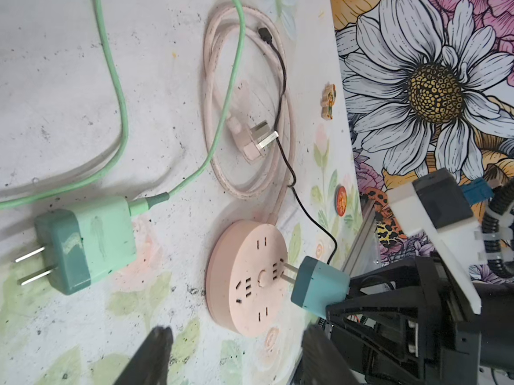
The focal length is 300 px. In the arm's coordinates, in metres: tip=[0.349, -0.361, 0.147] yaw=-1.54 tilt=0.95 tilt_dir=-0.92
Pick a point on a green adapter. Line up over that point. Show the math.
Green adapter: pixel (85, 234)
Where the gripper would land: (87, 279)
Error right in the picture ≈ -0.001 m
Error up in the picture ≈ 0.024 m
Picture right, in the arm's axes = (cos(yaw), sin(yaw)) = (cos(-1.54), sin(-1.54)) = (0.031, -1.000)
Picture up, in the arm's axes = (-sin(yaw), cos(yaw)) = (1.000, 0.031)
Move = error right * picture right + error up * picture up = -0.001 * (0.031, -1.000) + 0.024 * (1.000, 0.031) = (0.024, 0.002) m
Target = tip + move = (0.349, -0.361) + (0.024, 0.002) = (0.373, -0.359) m
Length of the move = sqrt(0.024^2 + 0.002^2) = 0.024 m
Lined up before moving (within 0.02 m)? 0.024 >= 0.02, so no
